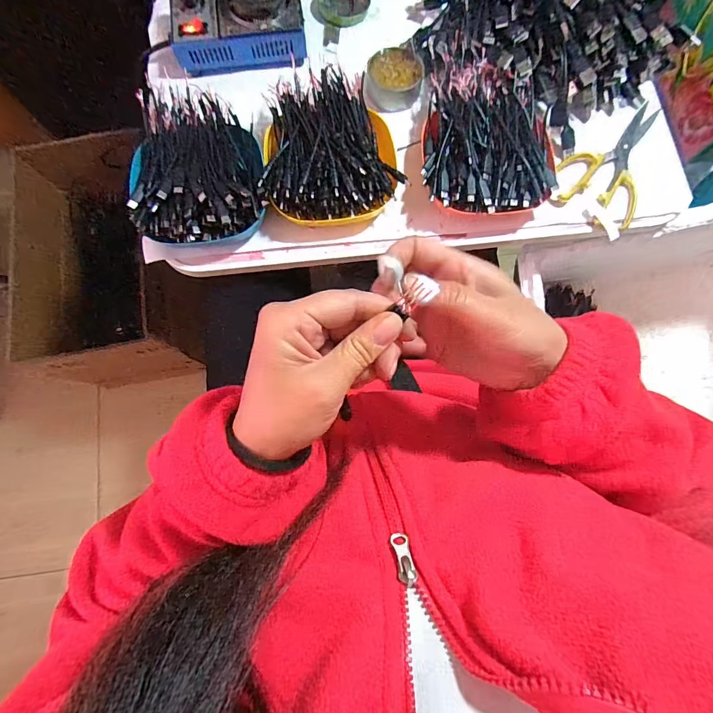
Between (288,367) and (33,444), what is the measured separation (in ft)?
4.04

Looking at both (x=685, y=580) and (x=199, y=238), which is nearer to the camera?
(x=685, y=580)

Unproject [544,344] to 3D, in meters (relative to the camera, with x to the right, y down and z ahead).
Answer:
(0.118, -0.008, 0.240)

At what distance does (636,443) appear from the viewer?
0.876ft

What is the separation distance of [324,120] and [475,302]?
28.7 cm

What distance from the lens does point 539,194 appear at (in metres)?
0.38

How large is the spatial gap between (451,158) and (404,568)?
37.3cm

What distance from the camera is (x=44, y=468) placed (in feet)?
3.82

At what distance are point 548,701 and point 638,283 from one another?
0.67 metres

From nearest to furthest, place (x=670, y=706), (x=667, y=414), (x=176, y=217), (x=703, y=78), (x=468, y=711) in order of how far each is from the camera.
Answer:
(x=670, y=706) → (x=468, y=711) → (x=667, y=414) → (x=176, y=217) → (x=703, y=78)

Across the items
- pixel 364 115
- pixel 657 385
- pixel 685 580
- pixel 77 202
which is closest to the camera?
pixel 685 580

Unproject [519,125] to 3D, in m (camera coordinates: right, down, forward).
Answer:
(0.169, -0.240, 0.397)

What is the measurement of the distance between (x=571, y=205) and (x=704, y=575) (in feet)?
1.21

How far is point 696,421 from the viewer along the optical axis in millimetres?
282

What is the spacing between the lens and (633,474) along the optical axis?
10.54 inches

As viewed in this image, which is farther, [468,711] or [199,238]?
[199,238]

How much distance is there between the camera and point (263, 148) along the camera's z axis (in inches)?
16.01

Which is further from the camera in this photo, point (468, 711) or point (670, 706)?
point (468, 711)

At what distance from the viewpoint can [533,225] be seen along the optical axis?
42.3 cm

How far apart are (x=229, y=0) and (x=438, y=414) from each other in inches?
20.07

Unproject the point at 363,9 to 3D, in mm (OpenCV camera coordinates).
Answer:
(8, -440, 484)

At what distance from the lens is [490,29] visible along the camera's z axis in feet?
1.29

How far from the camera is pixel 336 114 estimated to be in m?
0.40
